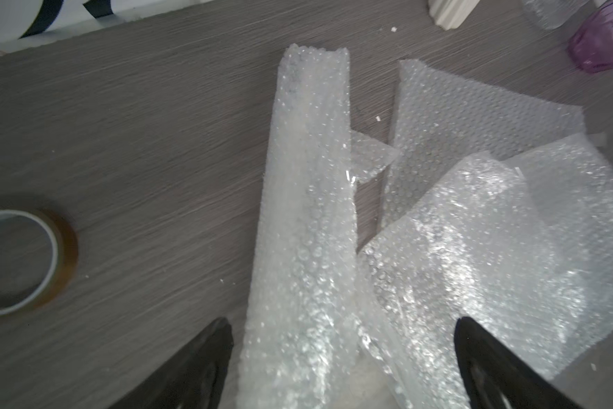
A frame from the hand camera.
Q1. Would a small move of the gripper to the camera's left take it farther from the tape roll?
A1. no

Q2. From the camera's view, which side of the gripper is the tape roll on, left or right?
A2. left

